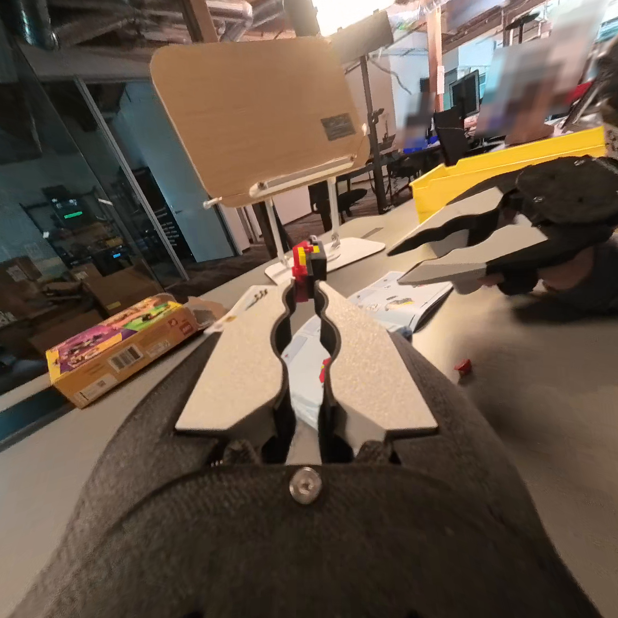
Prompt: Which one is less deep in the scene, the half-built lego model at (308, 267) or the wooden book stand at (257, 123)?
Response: The half-built lego model.

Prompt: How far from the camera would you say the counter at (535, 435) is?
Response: 5.9 in.

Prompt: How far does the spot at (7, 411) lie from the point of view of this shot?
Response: 13.4 in.

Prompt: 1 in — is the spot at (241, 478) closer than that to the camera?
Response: No.

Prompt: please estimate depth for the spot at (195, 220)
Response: 168.5 in.

